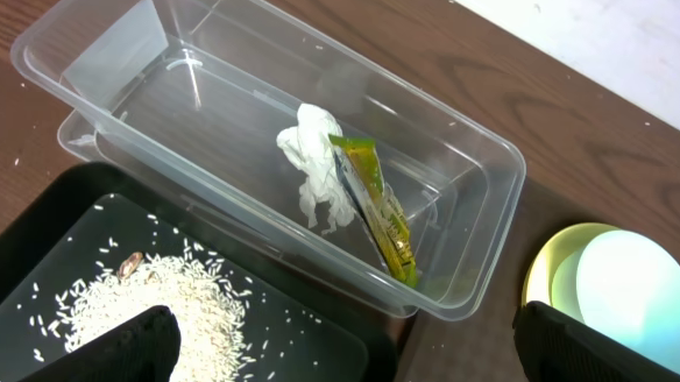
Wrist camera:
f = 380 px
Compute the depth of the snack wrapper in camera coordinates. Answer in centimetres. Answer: I'd say 30 cm.
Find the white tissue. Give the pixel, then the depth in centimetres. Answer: (316, 168), 31 cm
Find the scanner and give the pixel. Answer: I'd need a view that shows the scanner, and this one doesn't.
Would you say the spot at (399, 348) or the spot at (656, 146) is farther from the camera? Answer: It would be the spot at (656, 146).
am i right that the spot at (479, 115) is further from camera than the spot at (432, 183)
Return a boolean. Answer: True
